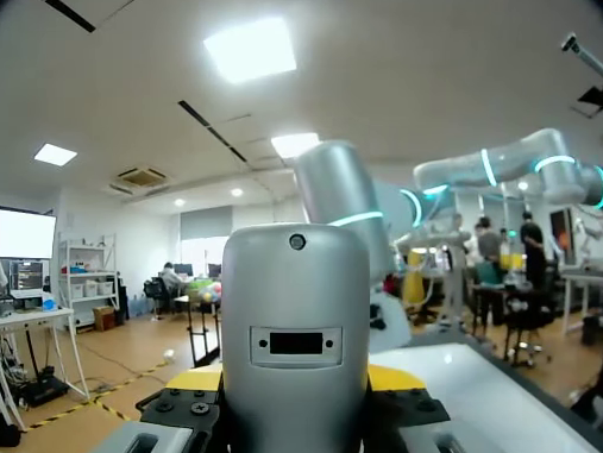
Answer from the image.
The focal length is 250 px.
Does point [270, 68] lie beyond 1 m of the camera? Return a boolean.
True
which of point [198, 358] and point [173, 197] does the camera see from farther away
Point [173, 197]
Tell me the distance between the camera and point [228, 81]. Measure in metres.
Approx. 1.95 m
I'm wondering how far point [198, 358] is from point [514, 228]. Measure in metres.
Approx. 5.20 m
Going by depth from the camera, is point [514, 228] the nearer one relative to point [358, 75]? Return a boolean.
False
How much distance separates the camera from point [286, 184] in metres?
Approx. 4.68 m
Report the point-to-point distance between point [270, 68] and point [173, 197]. Measure in metres.
Approx. 3.72 m
